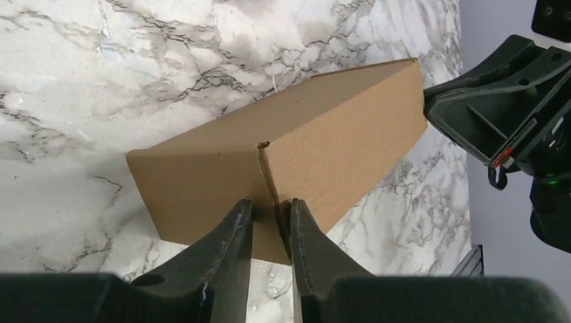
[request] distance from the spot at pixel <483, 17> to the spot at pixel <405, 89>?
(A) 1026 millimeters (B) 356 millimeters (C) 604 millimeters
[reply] C
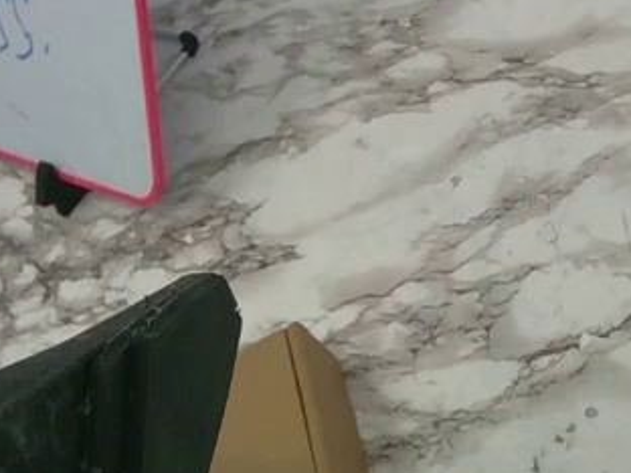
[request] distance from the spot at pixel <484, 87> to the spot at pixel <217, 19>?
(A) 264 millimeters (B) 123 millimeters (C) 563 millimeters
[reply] A
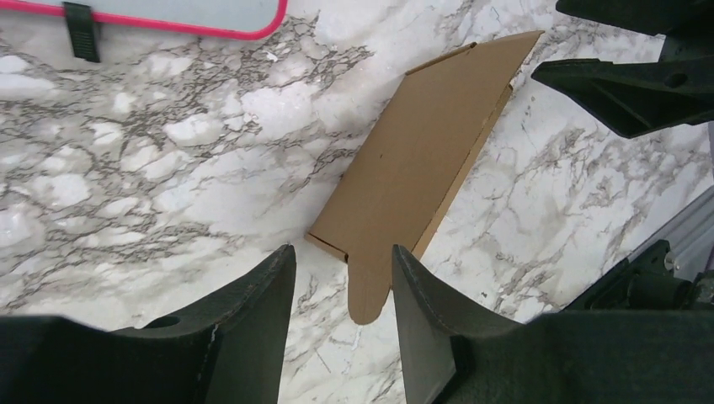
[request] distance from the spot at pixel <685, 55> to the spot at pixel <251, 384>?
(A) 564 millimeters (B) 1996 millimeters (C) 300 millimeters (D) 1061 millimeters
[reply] C
